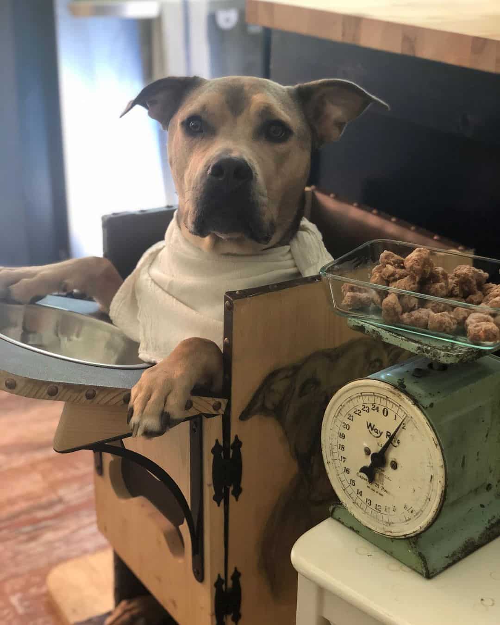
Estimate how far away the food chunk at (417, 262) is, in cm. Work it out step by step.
Opposite edges: (419, 247), (419, 280)
Real size ≈ 3.9 cm
Size in the image = 280 − 247 = 33 px
Focal length ≈ 730 px
Depth = focal length × real size / size in the image = 730 × 3.9 / 33 = 86.3 cm
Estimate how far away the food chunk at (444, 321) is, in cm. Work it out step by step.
Opposite edges: (427, 322), (457, 322)
Real size ≈ 3.3 cm
Size in the image = 457 − 427 = 30 px
Depth = focal length × real size / size in the image = 730 × 3.3 / 30 = 80.3 cm
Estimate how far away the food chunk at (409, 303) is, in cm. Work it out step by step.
Opposite edges: (400, 303), (418, 303)
Real size ≈ 2.1 cm
Size in the image = 418 − 400 = 18 px
Depth = focal length × real size / size in the image = 730 × 2.1 / 18 = 85.2 cm
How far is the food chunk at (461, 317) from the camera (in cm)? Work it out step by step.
Opposite edges: (468, 308), (458, 325)
Real size ≈ 2.2 cm
Size in the image = √((468 − 458)² + (325 − 308)²) = 20 px
Depth = focal length × real size / size in the image = 730 × 2.2 / 20 = 80.3 cm
